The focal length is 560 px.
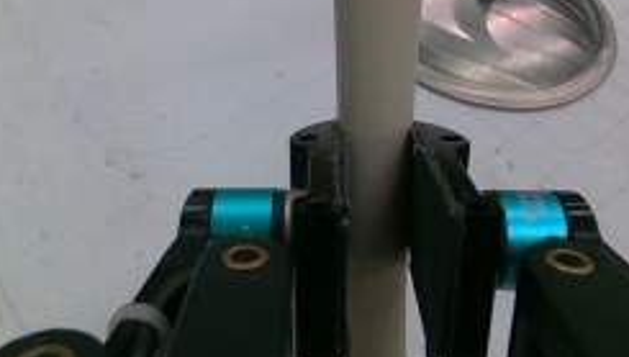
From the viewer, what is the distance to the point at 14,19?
0.913ft

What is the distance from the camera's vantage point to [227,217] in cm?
8.3

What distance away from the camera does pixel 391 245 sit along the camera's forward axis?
0.310 feet

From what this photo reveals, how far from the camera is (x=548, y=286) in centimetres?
6.4

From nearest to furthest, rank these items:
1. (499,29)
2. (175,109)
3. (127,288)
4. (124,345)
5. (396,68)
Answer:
(124,345) < (396,68) < (127,288) < (175,109) < (499,29)

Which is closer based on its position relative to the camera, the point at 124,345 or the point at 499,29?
the point at 124,345

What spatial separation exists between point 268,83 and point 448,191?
7.84 inches

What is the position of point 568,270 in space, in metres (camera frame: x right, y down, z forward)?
(0.030, 0.011, 0.066)

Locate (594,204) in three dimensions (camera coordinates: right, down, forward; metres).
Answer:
(0.122, 0.011, 0.241)

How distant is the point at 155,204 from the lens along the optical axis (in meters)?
0.226

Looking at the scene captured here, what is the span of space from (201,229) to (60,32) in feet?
0.775

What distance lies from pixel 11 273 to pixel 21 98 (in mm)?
86

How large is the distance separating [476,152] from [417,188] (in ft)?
0.573

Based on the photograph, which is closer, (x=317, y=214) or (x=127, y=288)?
(x=317, y=214)

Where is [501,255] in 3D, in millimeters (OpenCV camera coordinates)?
(25, 10, 75)

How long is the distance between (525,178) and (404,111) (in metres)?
0.179

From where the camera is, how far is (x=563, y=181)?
9.75 inches

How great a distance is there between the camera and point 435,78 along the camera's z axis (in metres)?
0.272

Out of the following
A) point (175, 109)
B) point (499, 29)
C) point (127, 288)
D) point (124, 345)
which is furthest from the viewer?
point (499, 29)

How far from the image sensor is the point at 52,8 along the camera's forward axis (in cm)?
28.4

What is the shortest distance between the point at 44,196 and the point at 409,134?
0.183 m

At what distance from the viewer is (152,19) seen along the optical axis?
0.285 m

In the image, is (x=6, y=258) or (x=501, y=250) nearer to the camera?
(x=501, y=250)
